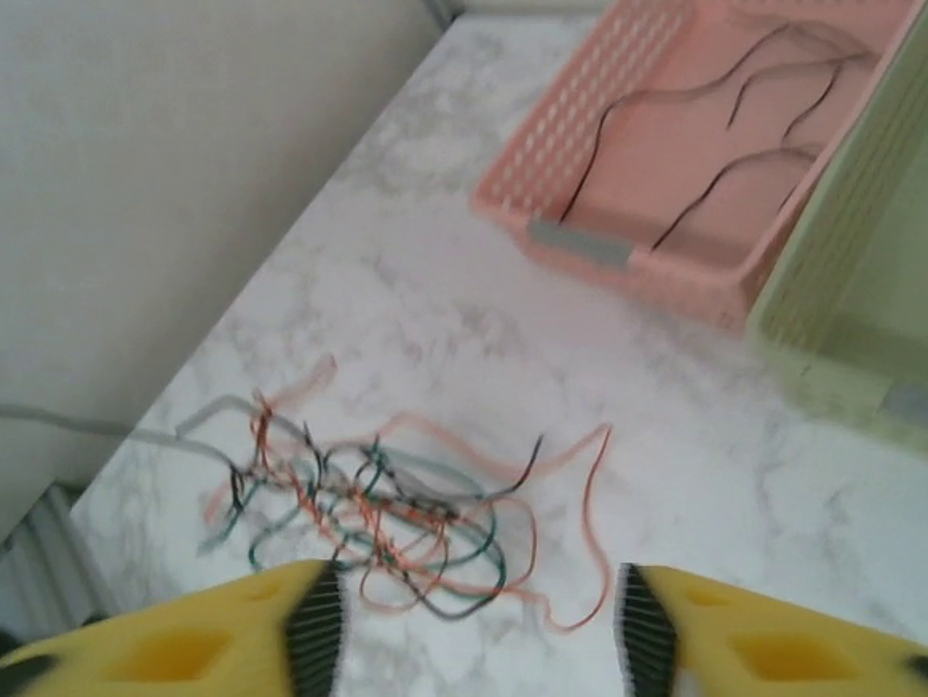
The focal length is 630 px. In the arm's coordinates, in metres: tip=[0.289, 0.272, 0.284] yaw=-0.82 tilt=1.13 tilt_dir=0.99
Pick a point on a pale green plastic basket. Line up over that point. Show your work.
Pale green plastic basket: at (871, 314)
Spot straight below the gripper: below the image
Offset right in the image ≈ 0.110 m
Offset up in the image ≈ 0.194 m
Image right, in the arm's axes = (cos(yaw), sin(yaw)) = (cos(-0.82), sin(-0.82)) = (0.682, -0.731)
Image up, in the arm's axes = (-sin(yaw), cos(yaw)) = (0.731, 0.682)
Move = offset right × image right + offset up × image up = 0.110 × (0.682, -0.731) + 0.194 × (0.731, 0.682) = (0.217, 0.052) m
Target = tip + move = (0.289, 0.272) + (0.217, 0.052) = (0.506, 0.324) m
Distance to move = √(0.217² + 0.052²) = 0.223 m
Lined up to begin with (within 0.02 m)? 0.223 ≥ 0.02, so no
